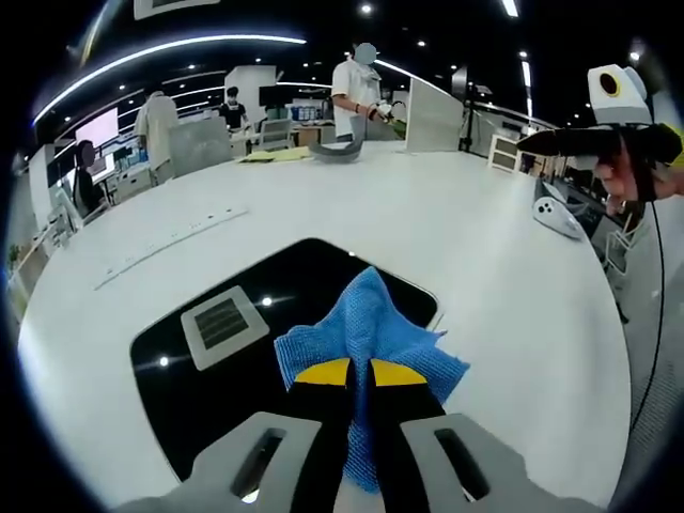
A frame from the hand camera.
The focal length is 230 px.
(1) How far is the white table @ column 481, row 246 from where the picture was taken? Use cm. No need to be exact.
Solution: 26
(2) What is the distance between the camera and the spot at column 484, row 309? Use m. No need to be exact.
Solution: 0.17
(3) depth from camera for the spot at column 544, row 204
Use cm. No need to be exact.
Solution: 35
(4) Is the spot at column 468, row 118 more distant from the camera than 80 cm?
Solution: yes
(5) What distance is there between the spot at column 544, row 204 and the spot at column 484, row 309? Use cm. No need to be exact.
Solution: 39
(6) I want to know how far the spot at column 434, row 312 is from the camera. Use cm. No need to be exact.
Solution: 16
